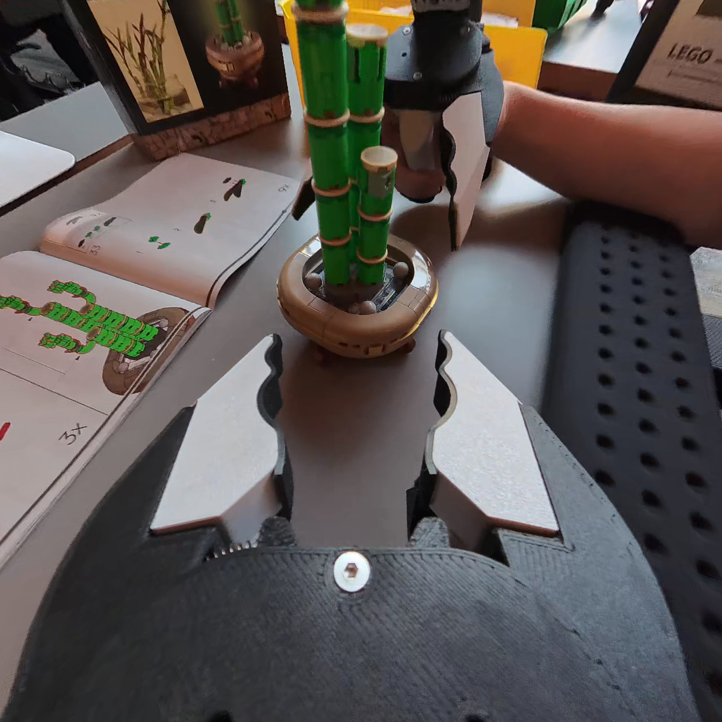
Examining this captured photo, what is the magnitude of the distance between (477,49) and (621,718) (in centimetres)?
29.6

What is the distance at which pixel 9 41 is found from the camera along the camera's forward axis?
113.0 cm

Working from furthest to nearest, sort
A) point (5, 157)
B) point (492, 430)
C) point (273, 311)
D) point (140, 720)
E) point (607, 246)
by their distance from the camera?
point (5, 157)
point (607, 246)
point (273, 311)
point (492, 430)
point (140, 720)

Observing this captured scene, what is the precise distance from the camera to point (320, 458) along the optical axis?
183 mm

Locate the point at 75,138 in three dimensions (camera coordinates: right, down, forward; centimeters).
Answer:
(-34.5, -26.9, 36.6)

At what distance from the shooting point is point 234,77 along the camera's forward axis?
1.119ft

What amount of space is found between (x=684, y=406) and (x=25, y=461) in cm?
39.3

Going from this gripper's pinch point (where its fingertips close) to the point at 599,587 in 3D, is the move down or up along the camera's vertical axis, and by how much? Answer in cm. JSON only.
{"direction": "down", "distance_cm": 5.3}

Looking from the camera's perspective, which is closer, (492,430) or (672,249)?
(492,430)

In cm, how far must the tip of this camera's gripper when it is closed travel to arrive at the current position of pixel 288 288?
6.0

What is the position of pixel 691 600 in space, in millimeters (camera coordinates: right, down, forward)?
(147, 106, 135)

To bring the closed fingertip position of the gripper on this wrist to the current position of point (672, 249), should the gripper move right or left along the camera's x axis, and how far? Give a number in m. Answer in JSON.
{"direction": "right", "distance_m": 0.264}

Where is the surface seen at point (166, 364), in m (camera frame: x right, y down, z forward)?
(-0.136, 0.003, 0.212)

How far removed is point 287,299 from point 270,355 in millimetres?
73

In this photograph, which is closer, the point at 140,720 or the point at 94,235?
the point at 140,720

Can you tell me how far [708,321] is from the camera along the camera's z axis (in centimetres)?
36.8

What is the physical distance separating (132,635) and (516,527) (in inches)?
2.61

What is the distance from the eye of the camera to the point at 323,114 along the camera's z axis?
10.8 centimetres

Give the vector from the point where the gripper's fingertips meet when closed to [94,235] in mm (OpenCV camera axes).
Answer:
(-229, -93, 108)

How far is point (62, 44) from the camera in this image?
4.824 feet

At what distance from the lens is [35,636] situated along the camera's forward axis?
4.7 cm

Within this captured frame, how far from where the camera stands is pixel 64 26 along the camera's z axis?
1424mm

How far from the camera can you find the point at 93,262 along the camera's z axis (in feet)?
0.838

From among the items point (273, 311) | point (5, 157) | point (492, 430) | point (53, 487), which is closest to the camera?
point (492, 430)

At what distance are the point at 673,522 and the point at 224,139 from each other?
1.740 feet

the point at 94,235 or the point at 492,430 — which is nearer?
the point at 492,430

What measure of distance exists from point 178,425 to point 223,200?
306 mm
